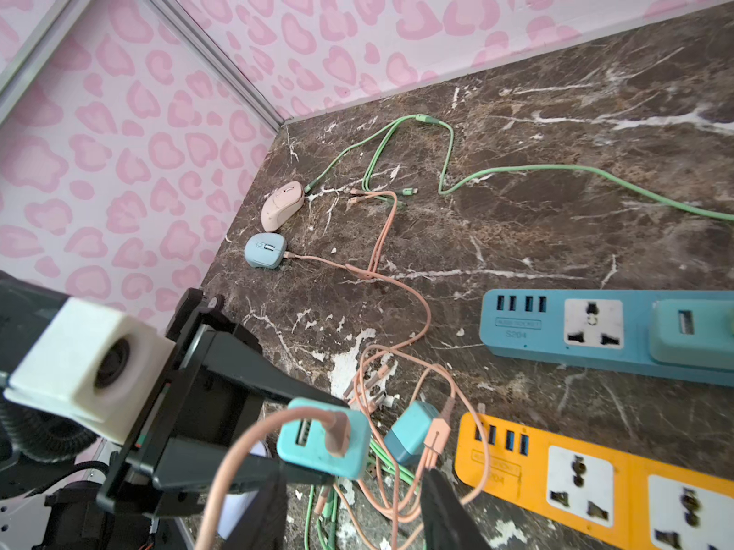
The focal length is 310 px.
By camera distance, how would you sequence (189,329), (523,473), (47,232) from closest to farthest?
(189,329) < (523,473) < (47,232)

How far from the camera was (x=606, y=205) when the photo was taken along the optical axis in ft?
0.953

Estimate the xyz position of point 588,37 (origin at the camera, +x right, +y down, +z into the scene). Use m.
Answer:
(0.256, -0.257, 0.373)

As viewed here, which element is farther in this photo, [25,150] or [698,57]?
[25,150]

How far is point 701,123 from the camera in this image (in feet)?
0.905

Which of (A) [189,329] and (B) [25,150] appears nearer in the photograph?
(A) [189,329]

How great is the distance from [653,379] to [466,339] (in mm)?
133

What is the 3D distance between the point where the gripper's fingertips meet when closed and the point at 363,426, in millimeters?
49

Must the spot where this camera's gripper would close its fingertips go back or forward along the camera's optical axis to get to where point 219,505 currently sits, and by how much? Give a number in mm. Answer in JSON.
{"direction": "back", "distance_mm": 24}

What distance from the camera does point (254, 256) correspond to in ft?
1.765

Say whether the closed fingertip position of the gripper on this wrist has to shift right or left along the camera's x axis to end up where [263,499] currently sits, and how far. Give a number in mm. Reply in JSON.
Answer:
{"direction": "left", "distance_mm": 19}

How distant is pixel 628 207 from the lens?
0.280 m

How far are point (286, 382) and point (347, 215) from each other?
1.165ft

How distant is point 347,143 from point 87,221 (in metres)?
0.530

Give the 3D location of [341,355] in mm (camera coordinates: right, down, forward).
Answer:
(-34, 94, 386)

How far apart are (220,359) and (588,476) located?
0.237 metres

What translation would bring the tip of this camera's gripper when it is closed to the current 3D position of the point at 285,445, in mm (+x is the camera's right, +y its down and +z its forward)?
(-33, 21, 42)

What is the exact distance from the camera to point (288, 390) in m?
0.161

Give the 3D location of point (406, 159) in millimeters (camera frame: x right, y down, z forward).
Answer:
(56, -160, 461)

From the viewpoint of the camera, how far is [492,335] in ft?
0.884

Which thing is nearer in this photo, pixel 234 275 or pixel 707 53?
pixel 707 53

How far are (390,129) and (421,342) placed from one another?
32.8 cm

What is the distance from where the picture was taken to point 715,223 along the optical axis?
245 millimetres

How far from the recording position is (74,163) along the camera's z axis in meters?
0.549

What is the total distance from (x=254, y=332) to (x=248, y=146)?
0.512 meters

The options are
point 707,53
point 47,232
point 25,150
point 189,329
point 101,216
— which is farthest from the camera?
point 101,216

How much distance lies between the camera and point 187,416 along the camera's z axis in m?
0.155
